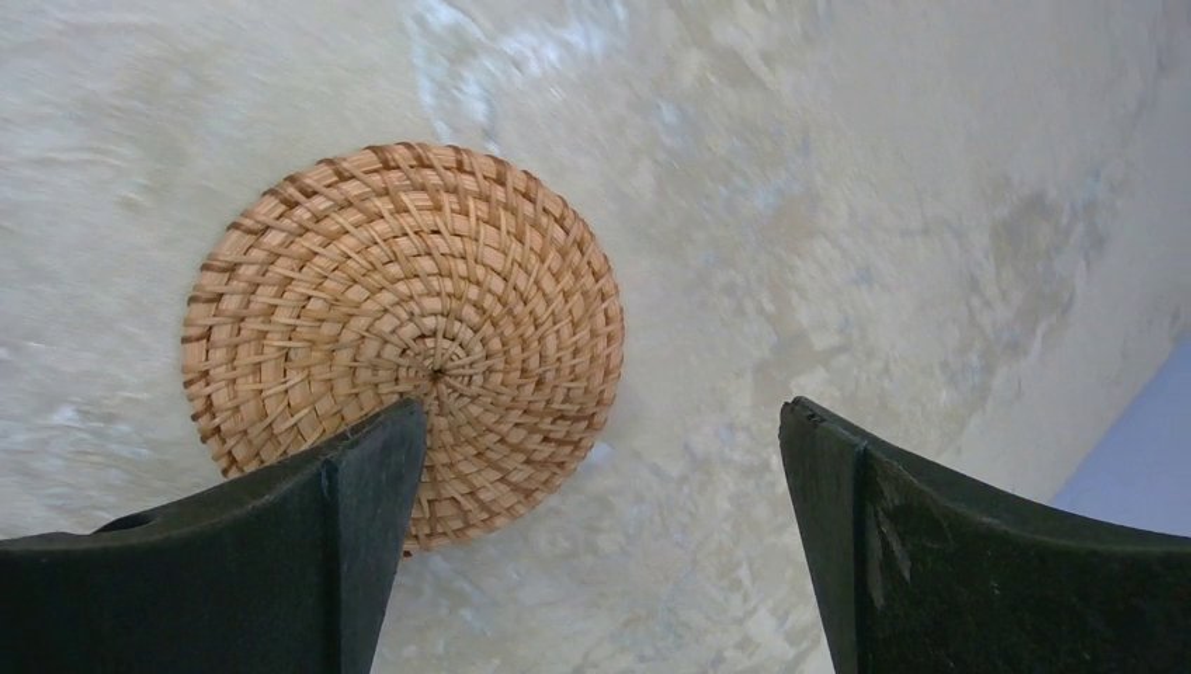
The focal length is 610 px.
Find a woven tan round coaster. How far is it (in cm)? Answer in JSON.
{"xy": [408, 280], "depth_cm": 14.6}
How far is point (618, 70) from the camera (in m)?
0.159
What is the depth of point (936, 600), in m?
0.080
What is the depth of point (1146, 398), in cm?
35.3
